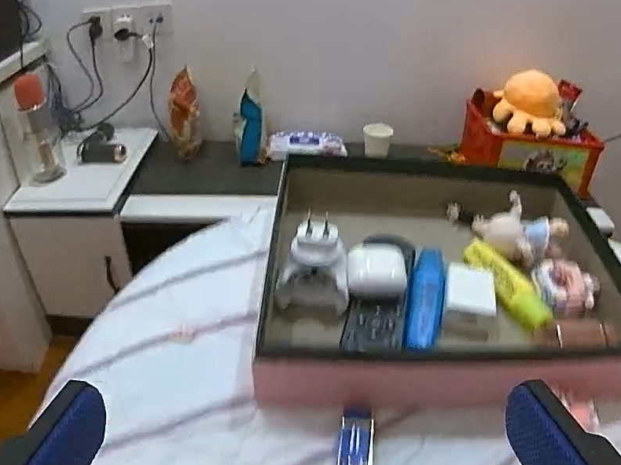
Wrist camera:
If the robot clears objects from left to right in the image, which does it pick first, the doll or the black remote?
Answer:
The black remote.
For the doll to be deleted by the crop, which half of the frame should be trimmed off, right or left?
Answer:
Right.
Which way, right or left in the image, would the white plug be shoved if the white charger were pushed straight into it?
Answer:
Left.
